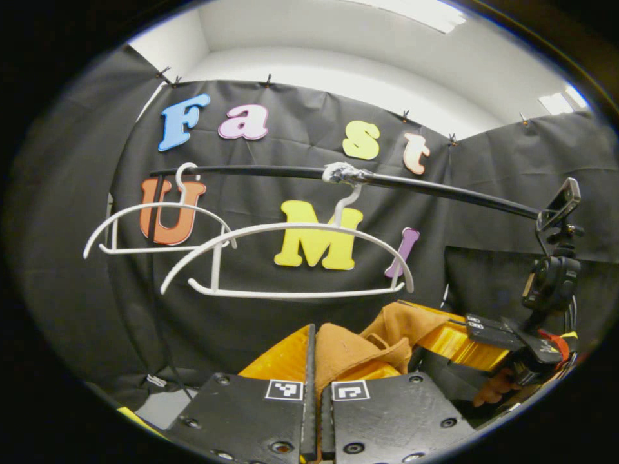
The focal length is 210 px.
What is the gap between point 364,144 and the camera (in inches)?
32.45

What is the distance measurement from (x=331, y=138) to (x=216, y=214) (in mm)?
613

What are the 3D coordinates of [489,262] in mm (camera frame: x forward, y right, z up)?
(681, 835, -160)

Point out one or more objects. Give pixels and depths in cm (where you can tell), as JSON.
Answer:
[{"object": "tan-brown cloth garment", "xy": [355, 351]}, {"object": "rail", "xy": [426, 186], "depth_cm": 21.8}]

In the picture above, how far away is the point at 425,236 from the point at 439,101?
121.4 centimetres

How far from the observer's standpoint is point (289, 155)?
81.7cm

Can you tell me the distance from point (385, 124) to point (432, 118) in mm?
473

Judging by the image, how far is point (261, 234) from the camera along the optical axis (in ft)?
2.602

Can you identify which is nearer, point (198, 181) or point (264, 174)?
point (264, 174)

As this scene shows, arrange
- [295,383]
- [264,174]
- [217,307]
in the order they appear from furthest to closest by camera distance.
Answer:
1. [217,307]
2. [264,174]
3. [295,383]

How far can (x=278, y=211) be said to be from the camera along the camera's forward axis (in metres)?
0.799

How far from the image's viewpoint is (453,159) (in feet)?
2.861

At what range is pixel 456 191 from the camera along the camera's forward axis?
208 millimetres

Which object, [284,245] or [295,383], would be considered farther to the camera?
[284,245]

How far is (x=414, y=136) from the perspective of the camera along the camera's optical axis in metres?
0.842

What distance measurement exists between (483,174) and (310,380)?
1154 mm

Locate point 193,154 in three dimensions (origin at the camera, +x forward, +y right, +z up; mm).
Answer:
(766, -529, 398)

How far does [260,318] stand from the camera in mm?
793
